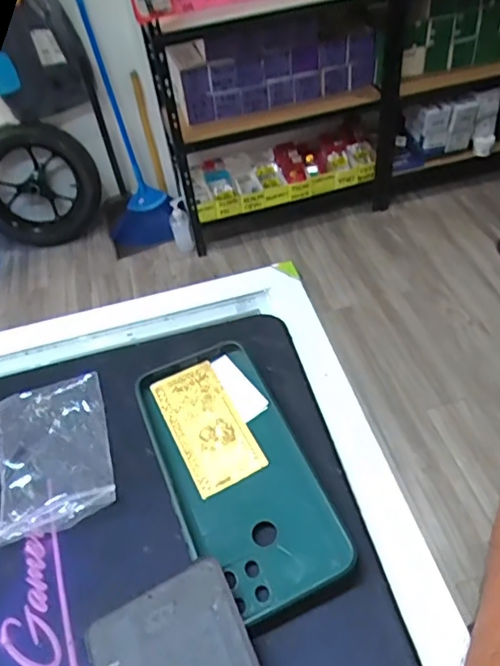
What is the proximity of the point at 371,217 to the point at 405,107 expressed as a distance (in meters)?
0.398

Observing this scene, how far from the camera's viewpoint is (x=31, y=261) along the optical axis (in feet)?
6.487

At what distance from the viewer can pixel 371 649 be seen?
0.886 feet

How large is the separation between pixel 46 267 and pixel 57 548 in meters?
1.767

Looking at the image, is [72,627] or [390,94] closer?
[72,627]

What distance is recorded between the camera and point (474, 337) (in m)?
1.635

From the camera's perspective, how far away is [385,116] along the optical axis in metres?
1.794

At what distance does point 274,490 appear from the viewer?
31.7 cm

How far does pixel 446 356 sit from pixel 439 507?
46.3 cm

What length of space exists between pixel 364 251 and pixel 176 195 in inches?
27.56

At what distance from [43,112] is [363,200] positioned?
1.143m

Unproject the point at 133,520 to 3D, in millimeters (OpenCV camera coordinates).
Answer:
(-67, 108, 325)

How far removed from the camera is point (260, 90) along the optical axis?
1.620 m

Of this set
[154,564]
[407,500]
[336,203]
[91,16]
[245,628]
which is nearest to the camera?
[245,628]

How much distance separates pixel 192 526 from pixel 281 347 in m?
0.140

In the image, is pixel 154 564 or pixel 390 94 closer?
pixel 154 564

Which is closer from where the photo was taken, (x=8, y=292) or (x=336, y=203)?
(x=8, y=292)

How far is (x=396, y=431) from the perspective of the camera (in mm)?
1434

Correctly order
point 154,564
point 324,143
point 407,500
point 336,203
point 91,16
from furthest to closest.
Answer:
point 336,203
point 324,143
point 91,16
point 407,500
point 154,564

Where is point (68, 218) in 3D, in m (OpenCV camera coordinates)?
(-0.655, -0.414, 1.995)

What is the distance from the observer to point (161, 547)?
312mm

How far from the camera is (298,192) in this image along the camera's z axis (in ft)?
6.020

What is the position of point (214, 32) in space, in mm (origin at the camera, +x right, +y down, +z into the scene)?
(-93, -798, 1438)
